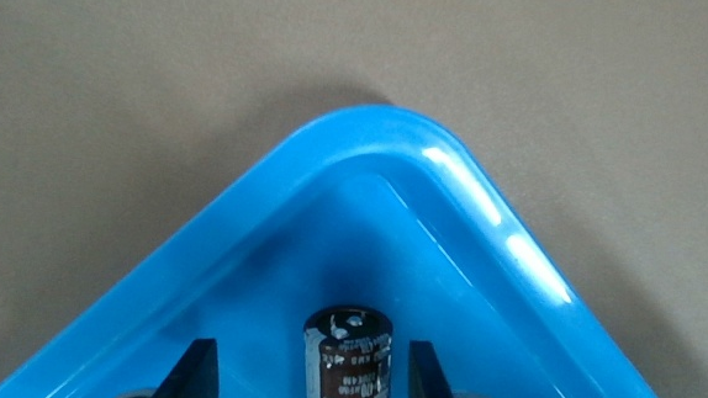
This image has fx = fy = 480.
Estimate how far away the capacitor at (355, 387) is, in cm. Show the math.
Actual span ≈ 2.7 cm
Opposite edges: (306, 387), (390, 387)
Span in the image = 390 - 306 = 84 px
Distance from the camera = focal length * actual span / span in the image = 480 * 2.7 / 84 = 15.4 cm
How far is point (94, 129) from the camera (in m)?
0.155
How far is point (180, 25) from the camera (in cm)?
15.0
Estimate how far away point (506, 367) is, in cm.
18.5
